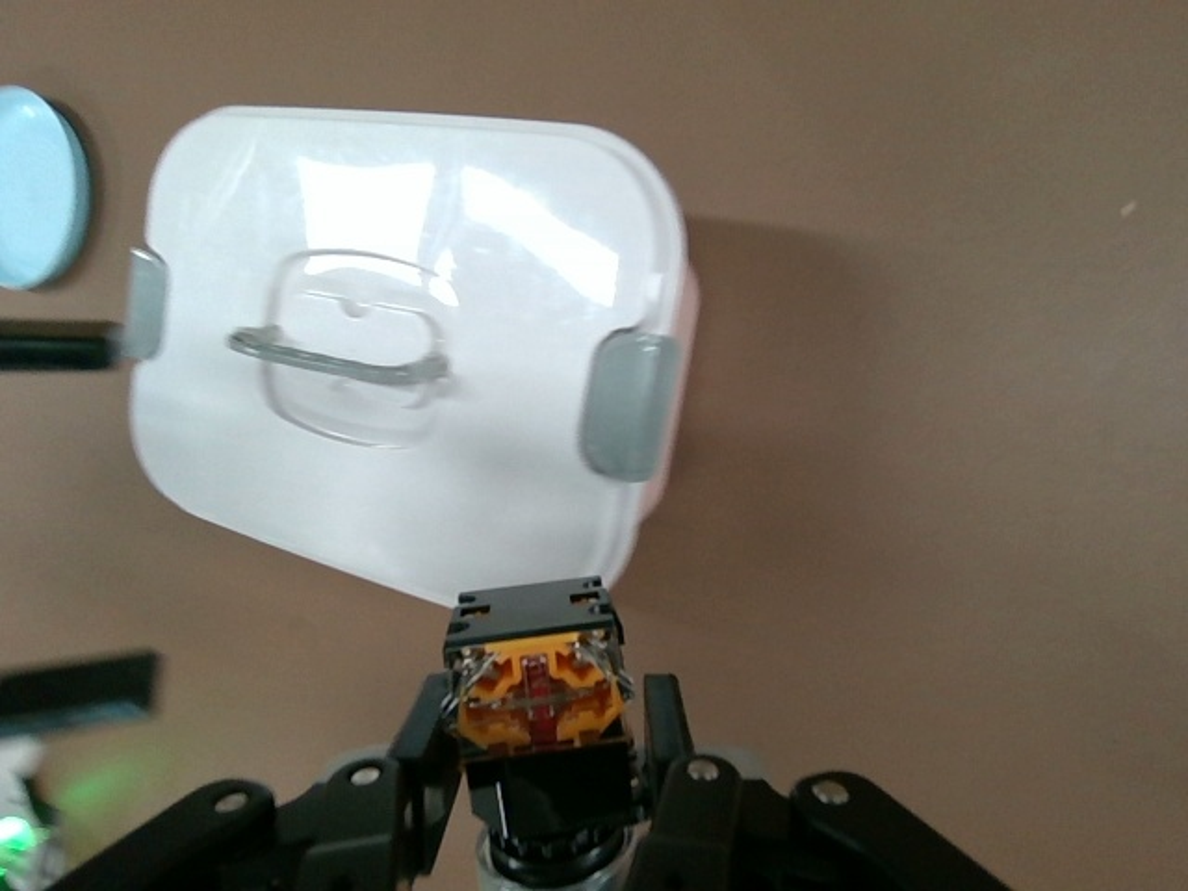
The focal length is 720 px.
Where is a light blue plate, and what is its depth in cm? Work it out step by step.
Pixel: (43, 162)
Endpoints: (45, 101), (45, 281)
Apparent size = 281 - 101 = 180 px
True size: about 16.5 cm
Distance = focal length * true size / apparent size = 720 * 16.5 / 180 = 66.0 cm
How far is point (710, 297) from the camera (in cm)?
45.3
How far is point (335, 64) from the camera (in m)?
0.551
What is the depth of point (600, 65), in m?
0.469
